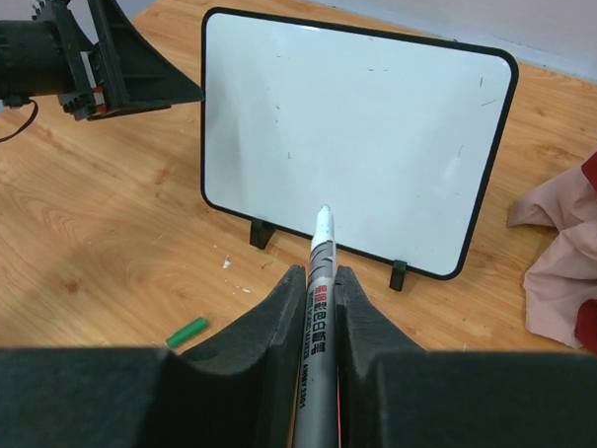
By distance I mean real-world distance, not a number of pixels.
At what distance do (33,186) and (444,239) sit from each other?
0.528m

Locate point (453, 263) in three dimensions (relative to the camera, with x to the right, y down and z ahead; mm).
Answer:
(146, 38, 387)

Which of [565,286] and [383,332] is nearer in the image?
[383,332]

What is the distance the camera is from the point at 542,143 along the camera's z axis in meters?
0.501

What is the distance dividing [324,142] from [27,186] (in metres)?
0.424

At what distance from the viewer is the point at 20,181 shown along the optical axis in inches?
23.56

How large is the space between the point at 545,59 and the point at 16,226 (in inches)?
29.48

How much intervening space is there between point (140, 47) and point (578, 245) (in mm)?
410

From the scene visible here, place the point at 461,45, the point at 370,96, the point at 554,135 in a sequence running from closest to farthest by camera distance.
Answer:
the point at 461,45
the point at 370,96
the point at 554,135

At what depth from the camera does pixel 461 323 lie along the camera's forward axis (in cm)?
40.1

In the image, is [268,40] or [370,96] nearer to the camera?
[370,96]

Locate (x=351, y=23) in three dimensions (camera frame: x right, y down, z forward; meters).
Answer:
(0.090, -0.335, 0.697)

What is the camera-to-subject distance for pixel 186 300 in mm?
462

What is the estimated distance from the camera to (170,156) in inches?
22.94

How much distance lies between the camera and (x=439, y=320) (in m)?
0.406

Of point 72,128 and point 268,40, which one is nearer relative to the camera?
point 268,40

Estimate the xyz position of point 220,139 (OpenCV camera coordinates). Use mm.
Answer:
(-81, -89, 457)

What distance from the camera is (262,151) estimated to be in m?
0.438

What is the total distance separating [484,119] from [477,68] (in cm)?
4.1

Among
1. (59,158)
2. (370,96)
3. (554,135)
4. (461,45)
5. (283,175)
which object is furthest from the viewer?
(59,158)

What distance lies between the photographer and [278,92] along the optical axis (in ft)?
1.331

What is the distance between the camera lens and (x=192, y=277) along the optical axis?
0.476m

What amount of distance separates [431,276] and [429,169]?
0.107 meters
